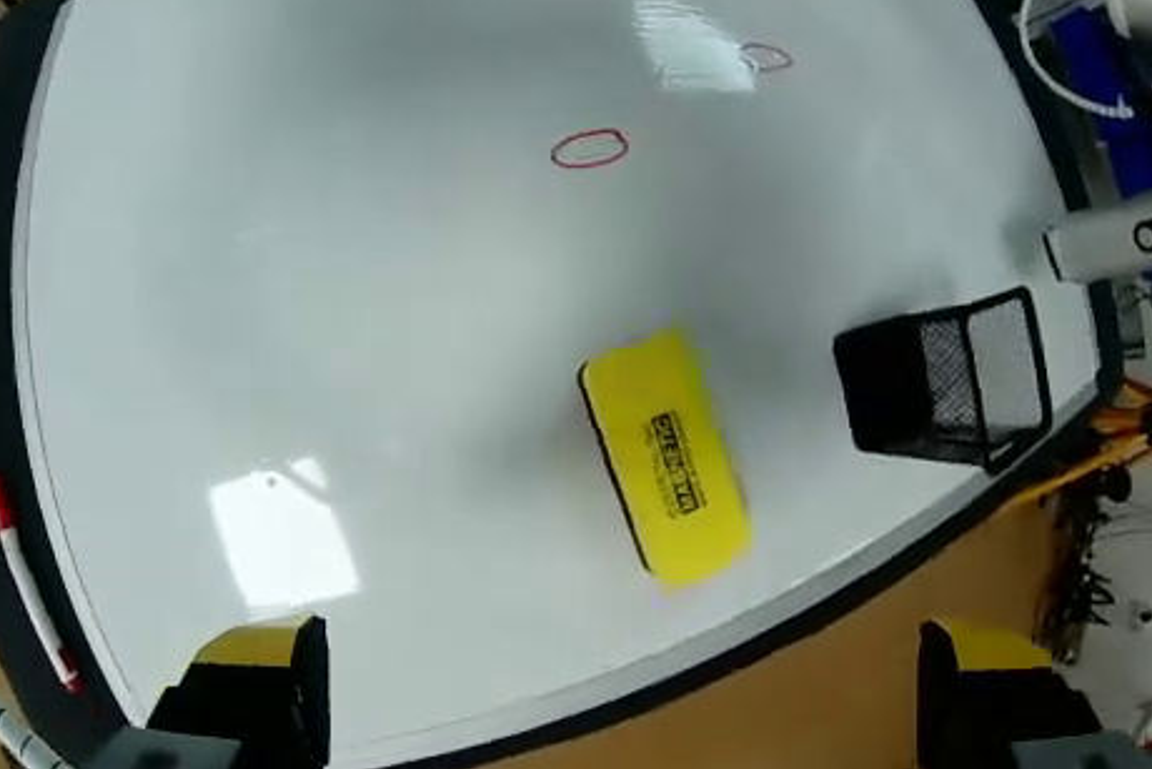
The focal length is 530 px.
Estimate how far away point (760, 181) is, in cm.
27.5
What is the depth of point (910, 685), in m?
1.34
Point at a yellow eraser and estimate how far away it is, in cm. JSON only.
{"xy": [652, 414], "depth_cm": 22.6}
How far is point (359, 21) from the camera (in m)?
0.21
